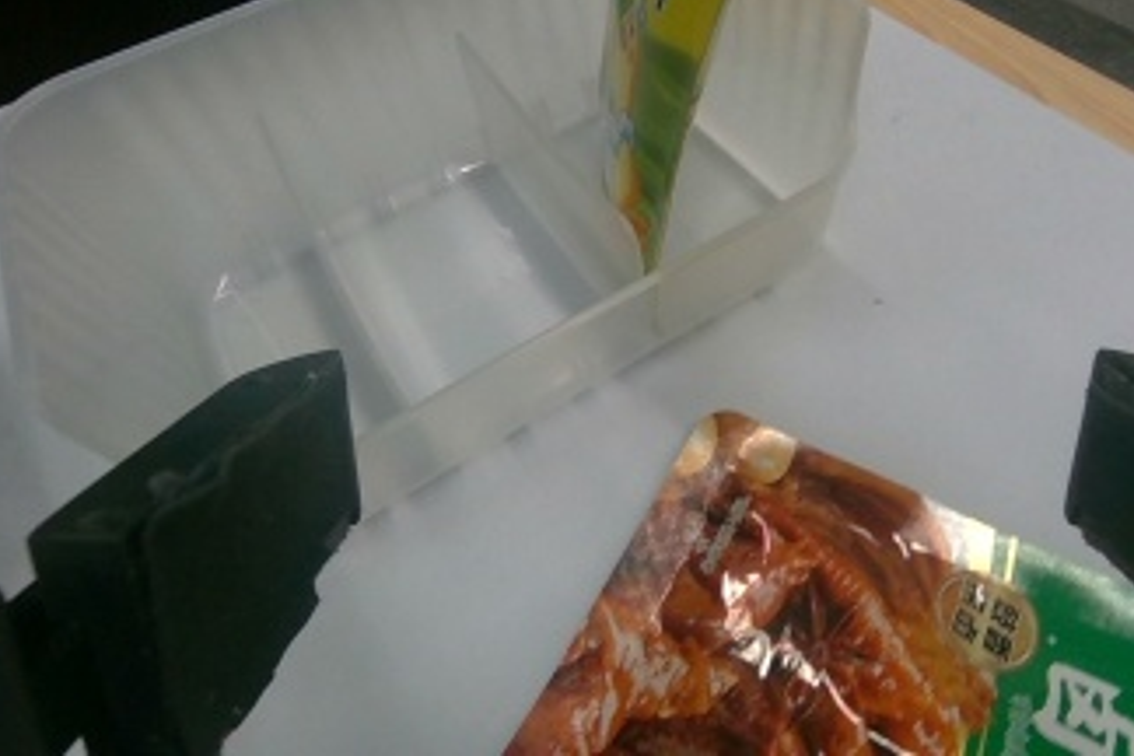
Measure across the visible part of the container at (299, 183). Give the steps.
Actual size ≈ 23.6 cm
Opposite edges: (19, 366), (863, 45)
Apparent size = sqrt((863 - 19)^2 + (366 - 45)^2) = 903 px
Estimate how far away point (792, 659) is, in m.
0.191
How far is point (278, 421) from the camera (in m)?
0.073
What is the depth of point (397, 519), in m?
0.235
